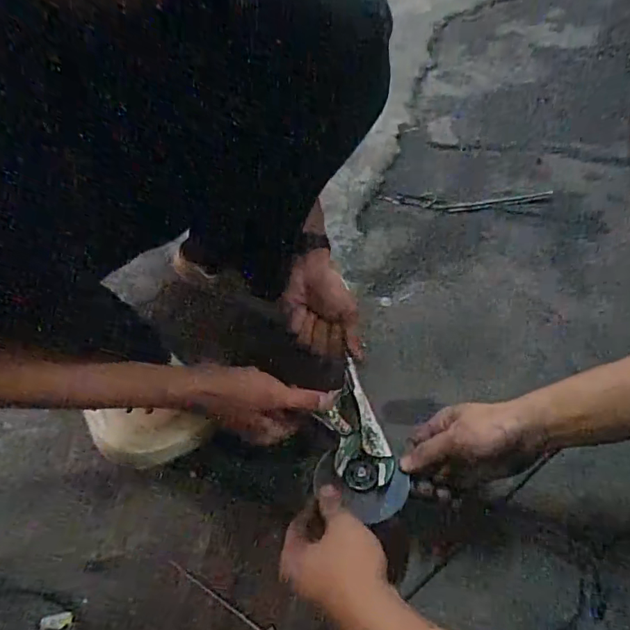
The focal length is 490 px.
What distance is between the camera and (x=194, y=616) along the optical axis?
0.458 meters

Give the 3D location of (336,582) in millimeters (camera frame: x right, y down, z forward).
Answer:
(16, 187, 333)

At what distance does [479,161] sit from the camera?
895mm

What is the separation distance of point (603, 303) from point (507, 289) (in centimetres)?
12.7

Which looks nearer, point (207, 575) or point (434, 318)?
point (207, 575)

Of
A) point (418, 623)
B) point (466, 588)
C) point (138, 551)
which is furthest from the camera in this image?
point (138, 551)

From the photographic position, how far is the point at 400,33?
1.188m

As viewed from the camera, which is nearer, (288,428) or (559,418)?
(559,418)

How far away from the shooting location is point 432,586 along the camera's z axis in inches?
17.28

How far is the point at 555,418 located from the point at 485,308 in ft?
0.973

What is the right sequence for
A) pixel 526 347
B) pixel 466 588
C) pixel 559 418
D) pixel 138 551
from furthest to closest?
pixel 526 347
pixel 138 551
pixel 466 588
pixel 559 418

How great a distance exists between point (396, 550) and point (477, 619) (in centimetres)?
9.2

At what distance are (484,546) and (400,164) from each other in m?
0.678

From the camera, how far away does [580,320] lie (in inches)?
24.51

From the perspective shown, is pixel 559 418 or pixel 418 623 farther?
pixel 559 418

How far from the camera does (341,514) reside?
1.270 ft

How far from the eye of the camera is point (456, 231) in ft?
2.546

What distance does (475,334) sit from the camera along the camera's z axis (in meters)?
0.645

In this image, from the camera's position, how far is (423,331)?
65.5 centimetres

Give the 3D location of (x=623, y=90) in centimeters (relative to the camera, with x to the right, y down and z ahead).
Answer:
(60.2, -43.7, 91.5)

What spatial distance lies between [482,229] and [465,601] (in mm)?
538

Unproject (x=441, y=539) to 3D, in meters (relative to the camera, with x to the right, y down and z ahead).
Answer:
(0.126, 0.222, 0.464)

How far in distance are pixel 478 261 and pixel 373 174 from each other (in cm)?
28.0
